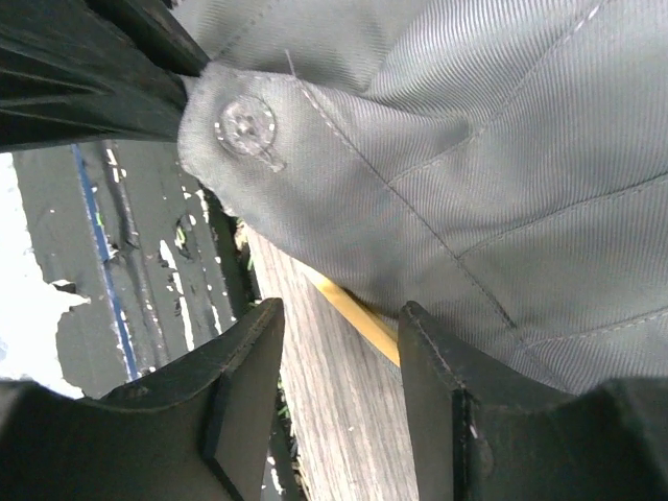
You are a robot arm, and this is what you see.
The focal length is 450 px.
Operator: In the approach direction, what's the distance between the fingertips and the button at (246, 120)? Answer in mm.
Robot: 21
Operator: Side of the button at (246, 120) with respect to the end effector: left or right?
Robot: left
